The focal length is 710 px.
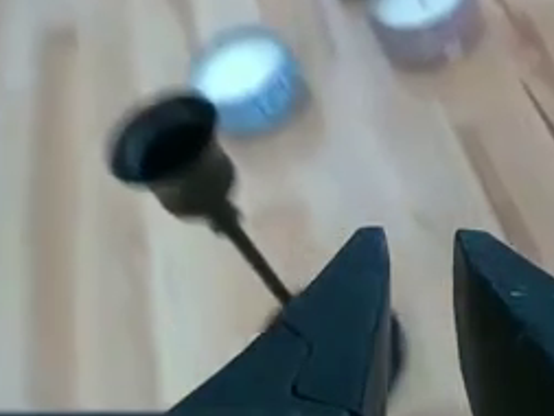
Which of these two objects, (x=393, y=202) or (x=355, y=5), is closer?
(x=393, y=202)

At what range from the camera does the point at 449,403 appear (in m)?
0.30

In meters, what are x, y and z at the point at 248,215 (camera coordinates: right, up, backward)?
(-0.014, -0.003, -0.388)

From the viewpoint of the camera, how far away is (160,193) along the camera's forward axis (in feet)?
0.66

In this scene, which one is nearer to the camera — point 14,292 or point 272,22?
point 14,292

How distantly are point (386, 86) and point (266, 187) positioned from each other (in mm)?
89

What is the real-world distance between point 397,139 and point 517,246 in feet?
0.30

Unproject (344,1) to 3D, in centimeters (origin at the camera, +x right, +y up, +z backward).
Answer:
(4.4, 13.4, -45.2)

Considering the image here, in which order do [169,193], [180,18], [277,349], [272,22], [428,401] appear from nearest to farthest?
[277,349] → [169,193] → [428,401] → [272,22] → [180,18]

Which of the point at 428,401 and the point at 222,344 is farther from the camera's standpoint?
the point at 222,344

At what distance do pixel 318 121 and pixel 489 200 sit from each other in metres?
0.11

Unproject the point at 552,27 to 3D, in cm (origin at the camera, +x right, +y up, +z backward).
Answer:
(15.5, 10.1, -38.1)

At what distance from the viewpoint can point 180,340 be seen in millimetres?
363

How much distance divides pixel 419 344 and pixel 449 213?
0.07 meters

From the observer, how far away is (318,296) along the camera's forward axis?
82 mm

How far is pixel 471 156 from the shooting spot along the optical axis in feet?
1.17

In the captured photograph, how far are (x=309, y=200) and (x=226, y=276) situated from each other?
2.27 inches

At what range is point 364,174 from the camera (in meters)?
0.38

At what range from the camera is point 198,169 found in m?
0.20

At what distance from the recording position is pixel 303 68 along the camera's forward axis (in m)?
0.43

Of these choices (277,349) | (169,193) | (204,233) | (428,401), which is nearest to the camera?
(277,349)

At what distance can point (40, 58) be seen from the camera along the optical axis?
20.87 inches

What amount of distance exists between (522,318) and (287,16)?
412 mm
